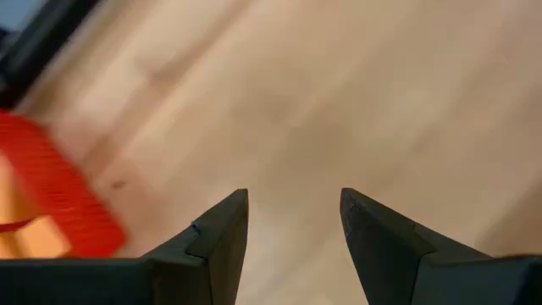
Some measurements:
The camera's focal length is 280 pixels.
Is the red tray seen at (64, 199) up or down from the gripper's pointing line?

The gripper should go down.

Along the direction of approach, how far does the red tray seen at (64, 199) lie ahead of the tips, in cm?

About 7.1 cm.

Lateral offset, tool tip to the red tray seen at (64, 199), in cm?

Maybe 15.7 cm left.

